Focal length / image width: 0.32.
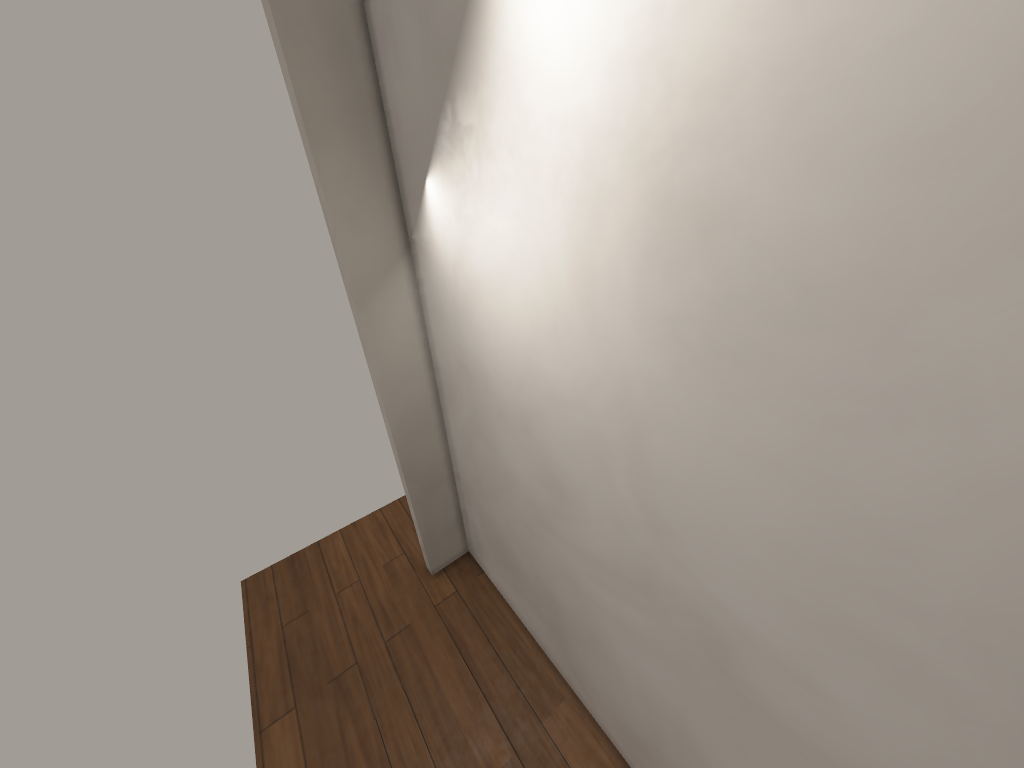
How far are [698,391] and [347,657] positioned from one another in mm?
1823

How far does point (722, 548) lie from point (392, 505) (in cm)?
206.1

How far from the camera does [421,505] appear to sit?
161.9 centimetres

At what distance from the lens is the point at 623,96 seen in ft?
1.54

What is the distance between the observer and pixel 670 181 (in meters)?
0.46

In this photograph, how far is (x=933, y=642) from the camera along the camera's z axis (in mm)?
403

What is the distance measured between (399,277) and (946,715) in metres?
1.39

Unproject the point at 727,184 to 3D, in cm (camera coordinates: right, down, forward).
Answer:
(24.6, -22.8, 41.0)

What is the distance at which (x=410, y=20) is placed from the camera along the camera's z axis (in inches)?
30.38

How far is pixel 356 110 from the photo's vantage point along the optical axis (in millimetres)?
966

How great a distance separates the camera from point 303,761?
49.76 inches

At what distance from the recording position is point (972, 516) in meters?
0.34

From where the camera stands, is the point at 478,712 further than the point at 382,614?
No

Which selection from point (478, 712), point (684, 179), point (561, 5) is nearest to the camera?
point (684, 179)

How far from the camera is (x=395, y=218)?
3.681 ft

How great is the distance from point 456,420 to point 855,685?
3.833ft

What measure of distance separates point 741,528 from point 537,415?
1.577 ft

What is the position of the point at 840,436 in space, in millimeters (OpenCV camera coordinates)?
(371, 59, 406)

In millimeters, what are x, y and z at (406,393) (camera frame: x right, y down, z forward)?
(-401, 36, 1368)

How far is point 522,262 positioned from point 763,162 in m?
0.44

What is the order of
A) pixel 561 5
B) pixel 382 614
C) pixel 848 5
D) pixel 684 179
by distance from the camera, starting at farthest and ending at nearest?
pixel 382 614 → pixel 561 5 → pixel 684 179 → pixel 848 5

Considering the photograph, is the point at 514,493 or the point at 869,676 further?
the point at 514,493

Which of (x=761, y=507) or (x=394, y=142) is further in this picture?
(x=394, y=142)
